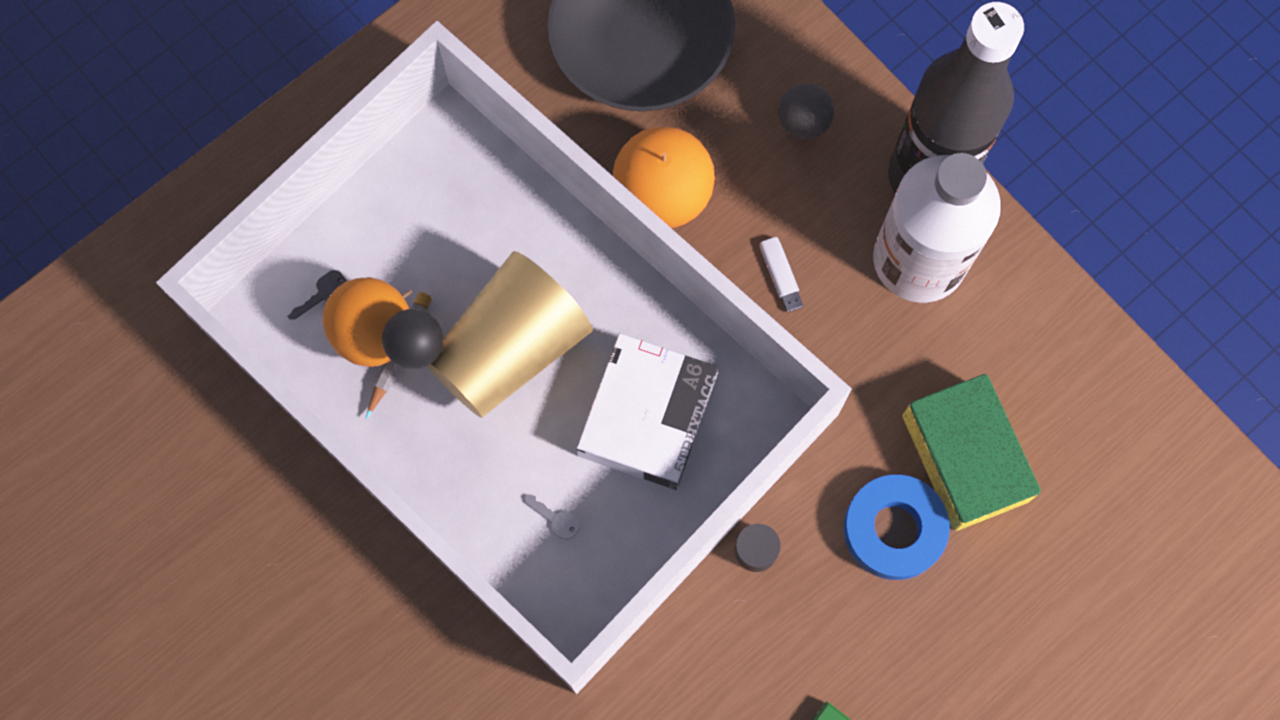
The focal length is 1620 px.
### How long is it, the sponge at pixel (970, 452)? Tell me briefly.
Estimated 89 millimetres.

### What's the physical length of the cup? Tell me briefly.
Probably 99 millimetres.

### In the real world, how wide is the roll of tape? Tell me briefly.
Around 71 millimetres across.

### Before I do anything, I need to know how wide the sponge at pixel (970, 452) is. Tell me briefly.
About 63 millimetres.

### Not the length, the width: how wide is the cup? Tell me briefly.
Probably around 64 millimetres.

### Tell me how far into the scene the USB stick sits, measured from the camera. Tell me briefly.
I'd estimate 1137 millimetres.

